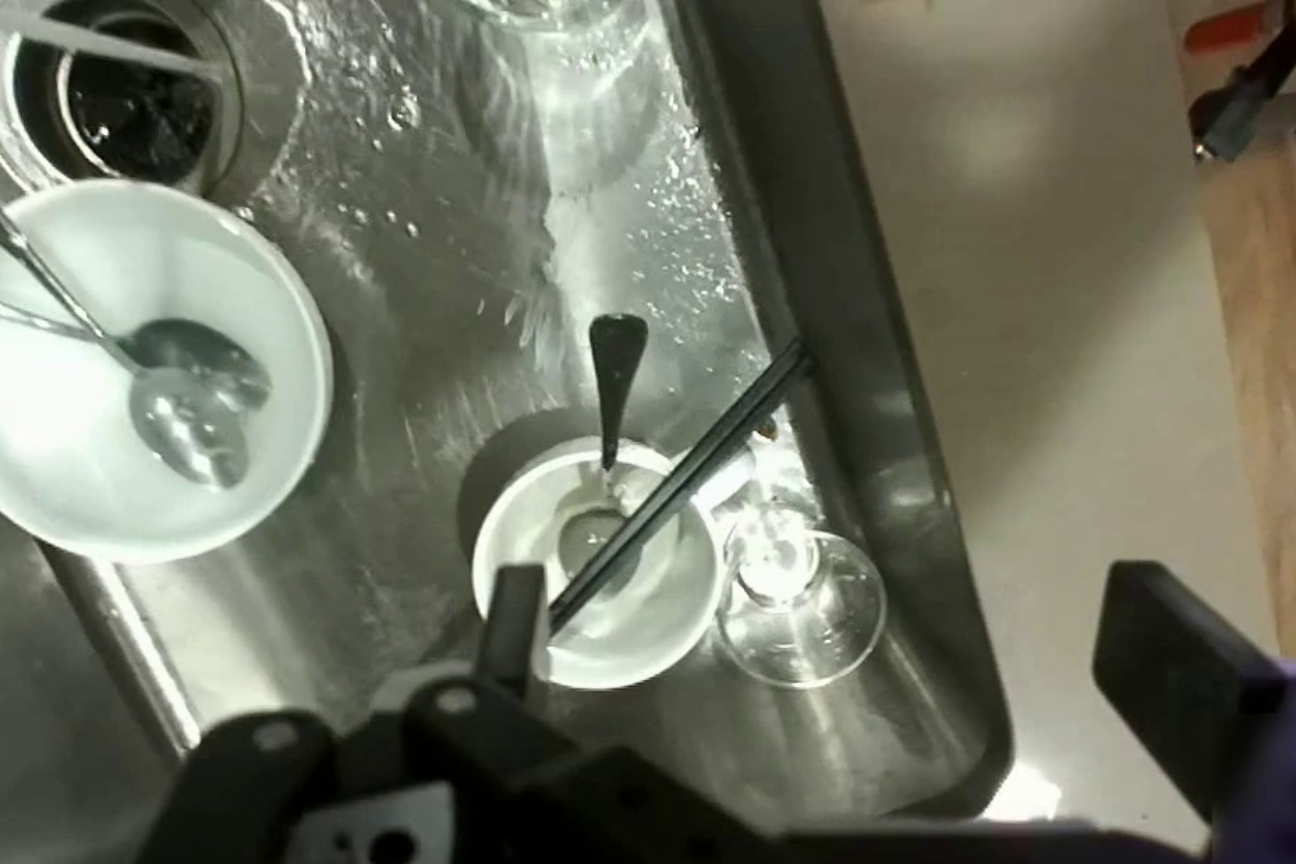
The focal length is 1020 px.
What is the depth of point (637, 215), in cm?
48.1
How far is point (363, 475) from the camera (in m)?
0.52
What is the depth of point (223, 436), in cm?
46.3
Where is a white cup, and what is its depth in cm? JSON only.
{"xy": [641, 625], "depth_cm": 47.1}
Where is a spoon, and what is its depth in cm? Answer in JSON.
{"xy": [190, 427], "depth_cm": 45.7}
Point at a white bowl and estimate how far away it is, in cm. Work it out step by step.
Location: (152, 252)
Endpoints: (14, 520), (247, 225)
Apparent size = sqrt((247 - 14)^2 + (520 - 225)^2) = 376 px
Real size ≈ 16.3 cm
Distance = focal length * real size / apparent size = 1020 * 16.3 / 376 = 44.2 cm
